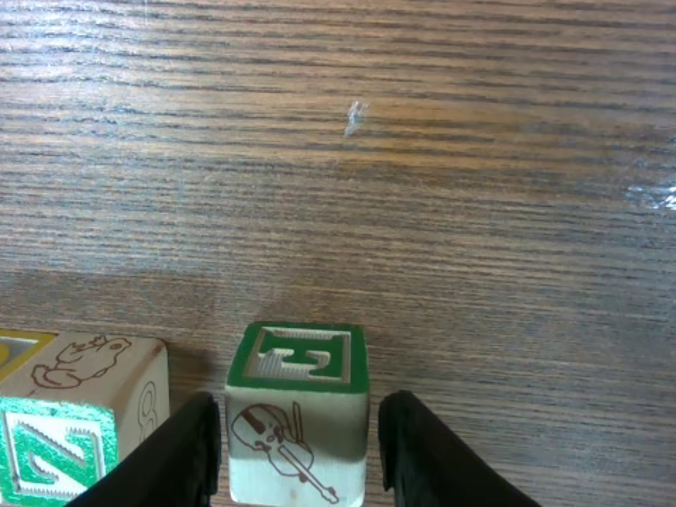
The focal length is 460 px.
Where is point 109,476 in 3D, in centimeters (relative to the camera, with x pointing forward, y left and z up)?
(5.8, 3.0, -3.0)

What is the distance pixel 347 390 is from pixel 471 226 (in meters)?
0.049

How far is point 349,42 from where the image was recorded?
0.324 feet

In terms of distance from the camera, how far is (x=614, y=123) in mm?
103

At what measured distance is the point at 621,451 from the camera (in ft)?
0.417

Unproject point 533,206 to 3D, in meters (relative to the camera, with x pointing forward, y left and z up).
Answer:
(0.108, -0.045, 0.011)

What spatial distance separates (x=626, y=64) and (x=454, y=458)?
3.46 inches

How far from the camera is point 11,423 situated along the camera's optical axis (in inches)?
3.71

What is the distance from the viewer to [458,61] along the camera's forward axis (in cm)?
9.9

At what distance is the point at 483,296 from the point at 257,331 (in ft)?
0.184

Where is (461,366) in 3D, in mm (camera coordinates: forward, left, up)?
(121, -32, -29)

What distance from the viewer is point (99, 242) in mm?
113

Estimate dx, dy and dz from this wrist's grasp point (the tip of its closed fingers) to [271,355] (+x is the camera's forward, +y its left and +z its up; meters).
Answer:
(0.004, 0.007, 0.012)

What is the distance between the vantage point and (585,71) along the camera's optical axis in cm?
10.0

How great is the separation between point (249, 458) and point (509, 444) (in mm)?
76

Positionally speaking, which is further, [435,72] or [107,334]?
[107,334]

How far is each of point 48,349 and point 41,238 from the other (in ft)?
0.094

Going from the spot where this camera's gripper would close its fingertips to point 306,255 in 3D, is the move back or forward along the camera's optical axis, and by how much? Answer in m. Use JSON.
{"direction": "forward", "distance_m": 0.018}

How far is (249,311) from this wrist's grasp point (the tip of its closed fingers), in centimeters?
3.3

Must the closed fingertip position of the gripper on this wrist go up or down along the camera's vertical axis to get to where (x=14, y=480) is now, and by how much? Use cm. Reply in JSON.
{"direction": "down", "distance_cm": 1.8}

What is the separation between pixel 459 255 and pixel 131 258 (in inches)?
3.23

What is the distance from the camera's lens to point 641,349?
0.118 meters

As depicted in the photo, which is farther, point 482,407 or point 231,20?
point 482,407

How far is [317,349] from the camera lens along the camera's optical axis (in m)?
0.102
